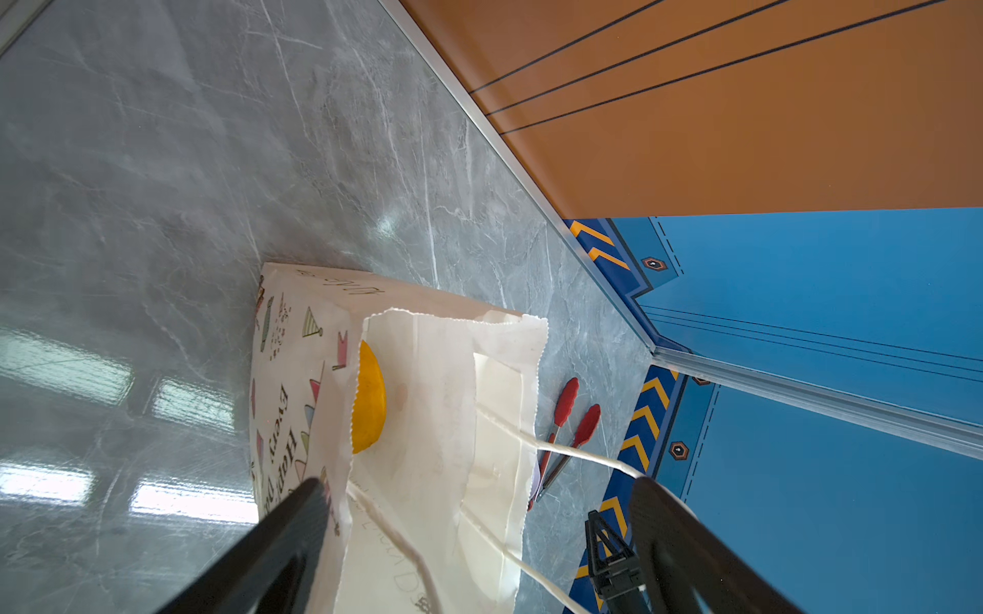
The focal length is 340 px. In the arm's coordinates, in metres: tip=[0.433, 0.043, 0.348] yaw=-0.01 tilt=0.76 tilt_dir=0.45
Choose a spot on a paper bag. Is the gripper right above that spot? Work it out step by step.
Paper bag: pixel (483, 369)
Where the gripper would land: (266, 312)
Gap right in the image ≈ 0.094 m
Gap up in the image ≈ -0.018 m
Image right, in the arm's axes = (cos(yaw), sin(yaw)) = (cos(-0.01), sin(-0.01)) = (1.000, -0.010)
Image up, in the arm's axes = (-sin(yaw), cos(yaw)) = (0.010, 1.000)
Move = gap right × image right + gap up × image up = 0.094 × (1.000, -0.010) + (-0.018) × (0.010, 1.000) = (0.094, -0.019) m
Goal = tip + move = (0.433, 0.043) + (0.094, -0.019) = (0.527, 0.024) m
Distance to move = √(0.094² + (-0.019)²) = 0.096 m
Lined up (within 0.02 m)? 0.096 ≥ 0.02, so no
